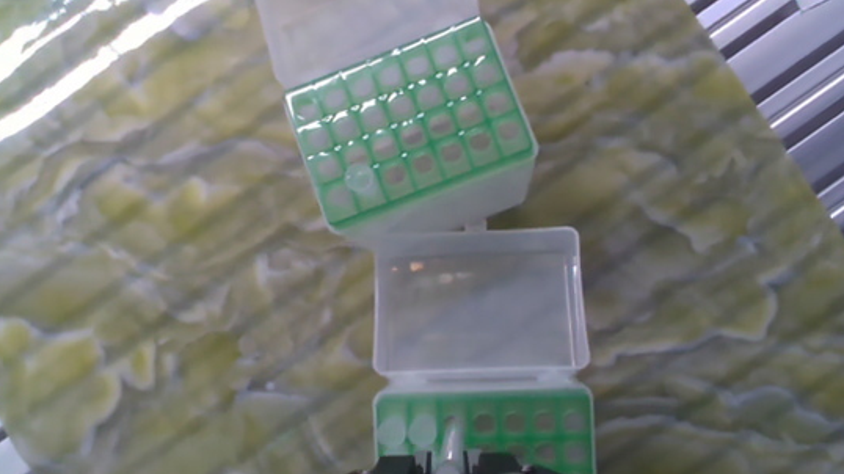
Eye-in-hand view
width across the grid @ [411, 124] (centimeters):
8.4
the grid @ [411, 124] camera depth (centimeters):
39.5
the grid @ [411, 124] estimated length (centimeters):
12.1
